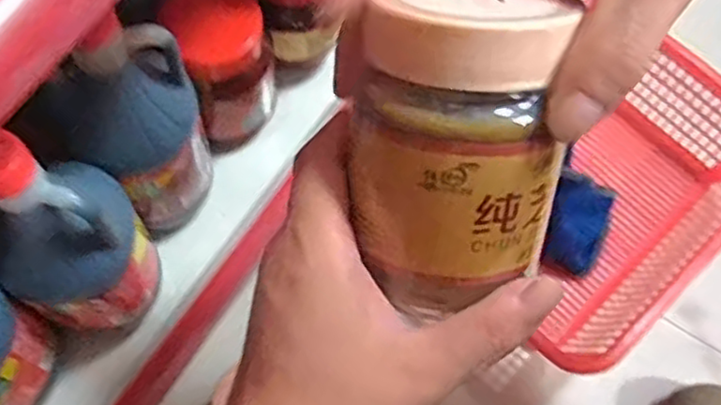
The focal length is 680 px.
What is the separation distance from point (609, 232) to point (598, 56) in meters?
0.565

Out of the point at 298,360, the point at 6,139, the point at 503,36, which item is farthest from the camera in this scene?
the point at 6,139

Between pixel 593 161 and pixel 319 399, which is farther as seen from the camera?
pixel 593 161

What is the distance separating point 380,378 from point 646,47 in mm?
130

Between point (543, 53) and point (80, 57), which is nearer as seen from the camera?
point (543, 53)

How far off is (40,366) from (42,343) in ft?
0.049

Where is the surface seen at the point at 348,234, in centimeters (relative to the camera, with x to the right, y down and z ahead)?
(-0.5, 1.2, 24.9)

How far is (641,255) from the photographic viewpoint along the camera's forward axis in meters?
0.740

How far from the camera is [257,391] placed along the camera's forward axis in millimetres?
233

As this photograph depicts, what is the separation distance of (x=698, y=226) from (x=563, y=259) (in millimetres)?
132

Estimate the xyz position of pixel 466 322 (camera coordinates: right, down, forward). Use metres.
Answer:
(0.036, 0.042, 0.240)

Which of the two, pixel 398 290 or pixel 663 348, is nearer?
pixel 398 290

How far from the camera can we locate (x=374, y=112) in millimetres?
230

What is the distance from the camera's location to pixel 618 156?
0.770 m

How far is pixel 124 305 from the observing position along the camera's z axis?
424 mm

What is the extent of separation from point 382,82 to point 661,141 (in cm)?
64.7

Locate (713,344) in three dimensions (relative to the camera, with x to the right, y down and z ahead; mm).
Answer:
(353, 146, 724)

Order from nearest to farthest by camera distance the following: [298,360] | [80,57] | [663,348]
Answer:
[298,360], [80,57], [663,348]

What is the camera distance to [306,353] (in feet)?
0.755

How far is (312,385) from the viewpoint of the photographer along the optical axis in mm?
229

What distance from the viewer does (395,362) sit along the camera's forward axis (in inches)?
9.12

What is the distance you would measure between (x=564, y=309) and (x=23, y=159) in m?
0.558

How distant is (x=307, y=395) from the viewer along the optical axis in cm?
22.9
